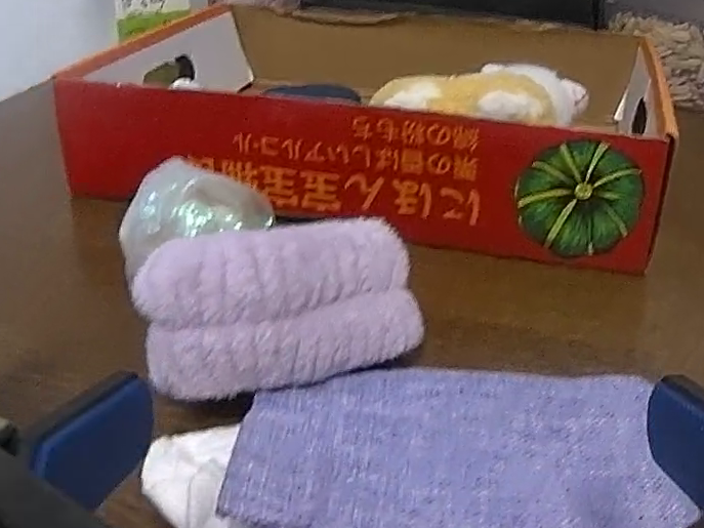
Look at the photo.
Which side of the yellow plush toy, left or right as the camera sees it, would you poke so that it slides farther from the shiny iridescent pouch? left
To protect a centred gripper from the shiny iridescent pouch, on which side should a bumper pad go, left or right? left
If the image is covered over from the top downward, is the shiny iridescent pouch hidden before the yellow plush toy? no
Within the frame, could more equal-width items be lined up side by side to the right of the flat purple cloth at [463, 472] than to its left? no
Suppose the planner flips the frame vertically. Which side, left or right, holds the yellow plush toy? right
